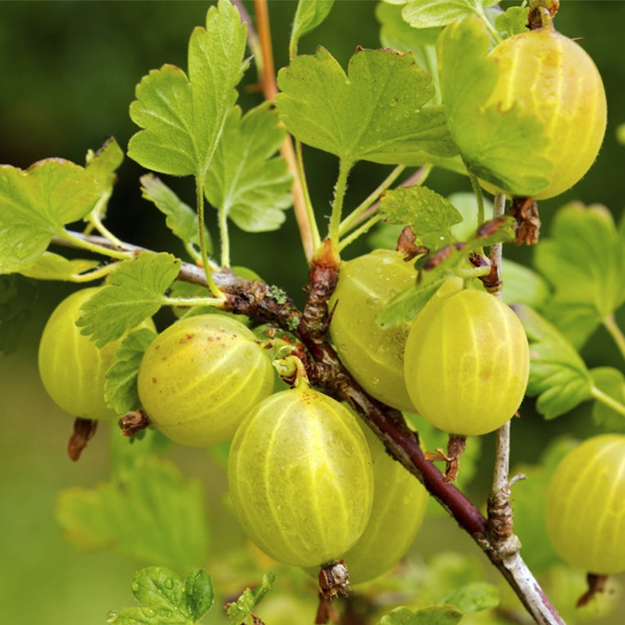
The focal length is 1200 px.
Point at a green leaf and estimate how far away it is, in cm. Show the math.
Pixel: (364, 107)
Opposite edges: (277, 82), (447, 131)
Size in pixels = √((447 − 277)² + (131 − 82)²) = 177 px
Real size ≈ 2.4 cm
Depth = focal length × real size ÷ size in pixels = 1200 × 2.4 ÷ 177 = 16.3 cm
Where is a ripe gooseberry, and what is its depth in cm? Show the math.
Pixel: (301, 477)
Opposite edges: (291, 388), (311, 565)
Size in pixels = √((311 − 291)² + (565 − 388)²) = 178 px
Real size ≈ 2.4 cm
Depth = focal length × real size ÷ size in pixels = 1200 × 2.4 ÷ 178 = 16.2 cm
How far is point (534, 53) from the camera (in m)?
0.151
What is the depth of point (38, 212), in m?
0.173
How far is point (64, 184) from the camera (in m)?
0.171
